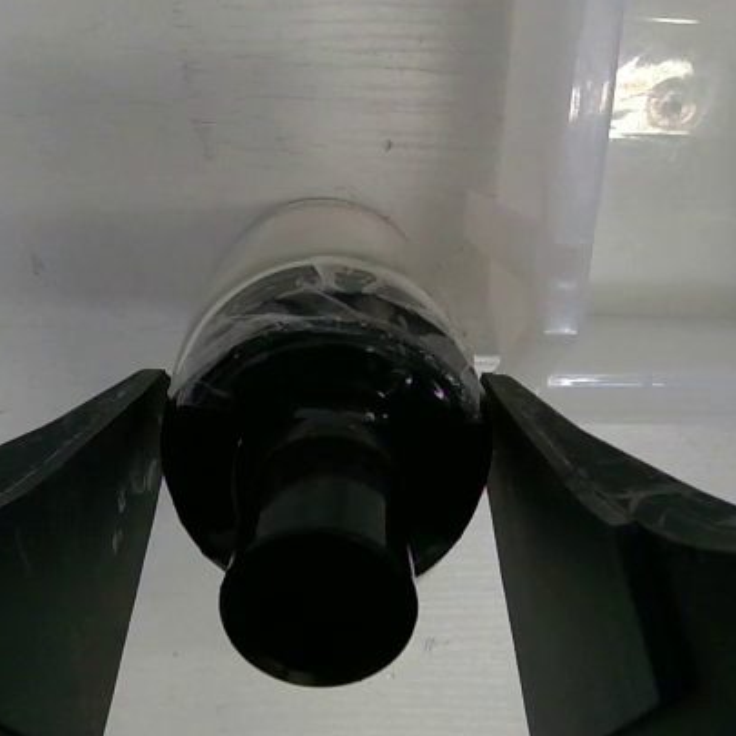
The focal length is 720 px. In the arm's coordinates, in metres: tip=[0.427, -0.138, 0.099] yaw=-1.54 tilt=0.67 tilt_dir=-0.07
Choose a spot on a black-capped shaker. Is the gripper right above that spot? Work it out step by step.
Black-capped shaker: at (322, 493)
Spot straight below the gripper: (322, 388)
Offset right in the image ≈ -0.002 m
Offset up in the image ≈ 0.006 m, after correcting for the viewing angle (in raw pixels, the point is below the landing spot)
Image right, in the arm's axes = (cos(yaw), sin(yaw)) = (cos(-1.54), sin(-1.54)) = (0.031, -1.000)
Image up, in the arm's axes = (-sin(yaw), cos(yaw)) = (1.000, 0.031)
Move = offset right * image right + offset up * image up = -0.002 * (0.031, -1.000) + 0.006 * (1.000, 0.031) = (0.006, 0.002) m
Target = tip + move = (0.427, -0.138) + (0.006, 0.002) = (0.433, -0.136) m
Distance to move = sqrt(0.006^2 + 0.002^2) = 0.006 m
Lined up (within 0.02 m)? 0.006 < 0.02, so yes
